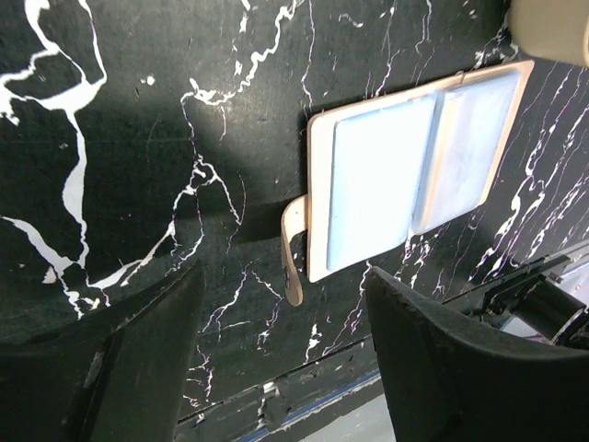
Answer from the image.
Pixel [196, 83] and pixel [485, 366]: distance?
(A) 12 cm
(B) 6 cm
A
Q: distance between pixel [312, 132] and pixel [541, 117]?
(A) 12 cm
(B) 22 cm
B
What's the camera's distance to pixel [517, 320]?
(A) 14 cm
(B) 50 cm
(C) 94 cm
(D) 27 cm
B
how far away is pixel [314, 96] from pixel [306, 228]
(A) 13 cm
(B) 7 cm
B
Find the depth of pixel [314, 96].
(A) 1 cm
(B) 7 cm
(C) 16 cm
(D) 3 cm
C
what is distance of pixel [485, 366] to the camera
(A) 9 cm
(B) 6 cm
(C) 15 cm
B
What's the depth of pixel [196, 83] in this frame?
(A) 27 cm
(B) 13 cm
B
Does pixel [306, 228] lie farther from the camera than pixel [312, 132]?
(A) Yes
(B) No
A
